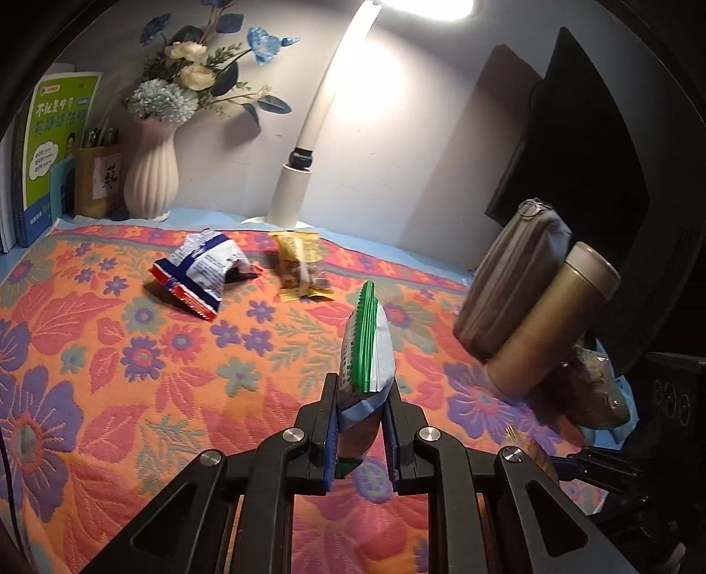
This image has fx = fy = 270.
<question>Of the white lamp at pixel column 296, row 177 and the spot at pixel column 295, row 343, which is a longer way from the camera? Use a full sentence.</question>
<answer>Comparing how far the white lamp at pixel column 296, row 177 and the spot at pixel column 295, row 343 are from the camera, the farther is the white lamp at pixel column 296, row 177.</answer>
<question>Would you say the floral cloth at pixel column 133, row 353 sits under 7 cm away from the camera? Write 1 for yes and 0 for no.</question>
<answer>0</answer>
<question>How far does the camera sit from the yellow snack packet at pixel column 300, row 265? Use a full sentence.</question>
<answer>The yellow snack packet at pixel column 300, row 265 sits 28.6 cm from the camera.</answer>
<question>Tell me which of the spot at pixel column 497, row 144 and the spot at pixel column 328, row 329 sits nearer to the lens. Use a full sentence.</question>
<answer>Comparing the spot at pixel column 497, row 144 and the spot at pixel column 328, row 329, the smaller distance from the camera belongs to the spot at pixel column 328, row 329.</answer>
